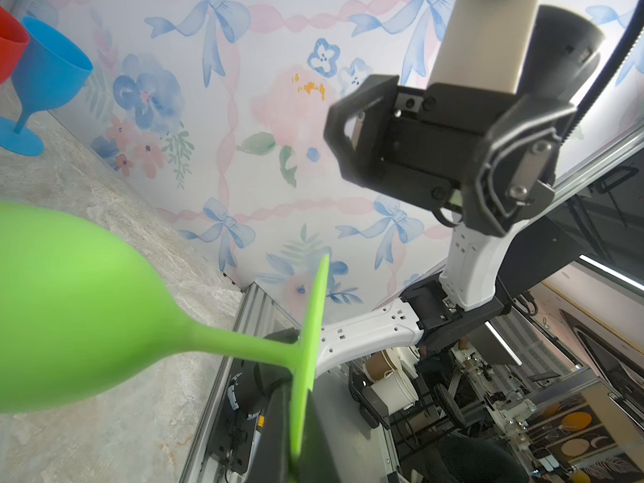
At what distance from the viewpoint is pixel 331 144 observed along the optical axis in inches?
5.82

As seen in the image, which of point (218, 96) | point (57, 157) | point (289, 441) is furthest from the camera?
point (218, 96)

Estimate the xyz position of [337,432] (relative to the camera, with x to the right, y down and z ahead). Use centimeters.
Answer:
(3.3, 40.4, 62.8)

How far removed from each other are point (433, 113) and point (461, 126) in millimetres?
18

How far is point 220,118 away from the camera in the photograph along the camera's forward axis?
581 millimetres

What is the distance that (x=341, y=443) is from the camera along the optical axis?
2.021 feet

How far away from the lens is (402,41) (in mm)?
543

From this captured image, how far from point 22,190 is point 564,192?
1.00 m

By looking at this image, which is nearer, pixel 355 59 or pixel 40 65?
pixel 40 65

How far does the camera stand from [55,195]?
397mm

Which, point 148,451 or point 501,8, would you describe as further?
point 148,451

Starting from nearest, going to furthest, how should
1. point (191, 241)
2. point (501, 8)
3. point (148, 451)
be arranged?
point (501, 8) → point (148, 451) → point (191, 241)

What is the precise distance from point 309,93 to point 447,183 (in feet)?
1.55

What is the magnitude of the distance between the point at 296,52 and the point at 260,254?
42.5 cm

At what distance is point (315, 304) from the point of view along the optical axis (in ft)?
0.31

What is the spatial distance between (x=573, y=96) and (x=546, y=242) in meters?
0.71

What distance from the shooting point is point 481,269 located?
385 mm

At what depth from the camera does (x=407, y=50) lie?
1.800ft

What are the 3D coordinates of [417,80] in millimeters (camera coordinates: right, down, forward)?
(180, -290, 567)

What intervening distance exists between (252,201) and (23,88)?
409 millimetres

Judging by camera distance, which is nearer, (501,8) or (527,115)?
(527,115)

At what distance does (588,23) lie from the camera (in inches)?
7.86

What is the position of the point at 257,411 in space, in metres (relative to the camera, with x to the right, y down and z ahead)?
(-0.107, 0.258, 0.435)
